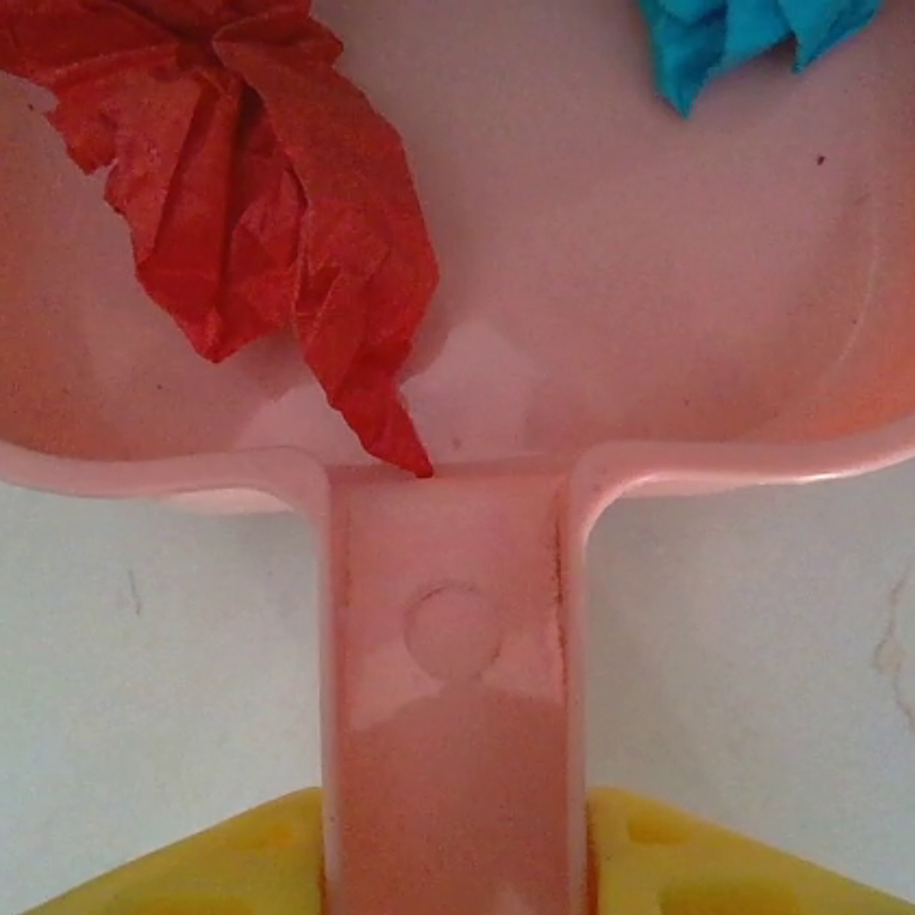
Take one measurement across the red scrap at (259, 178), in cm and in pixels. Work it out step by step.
Actual size ≈ 3.8 cm
Endpoints: (137, 277), (364, 94)
Size in the image = sqrt((364 - 137)^2 + (277 - 94)^2) = 292 px
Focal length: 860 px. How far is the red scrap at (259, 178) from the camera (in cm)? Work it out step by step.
Depth = focal length * actual size / size in the image = 860 * 3.8 / 292 = 11.2 cm
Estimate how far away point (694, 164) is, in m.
0.121
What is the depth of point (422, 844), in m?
0.080
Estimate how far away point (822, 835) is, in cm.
11.8
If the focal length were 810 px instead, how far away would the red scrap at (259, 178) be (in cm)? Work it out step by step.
Depth = focal length * actual size / size in the image = 810 * 3.8 / 292 = 10.5 cm
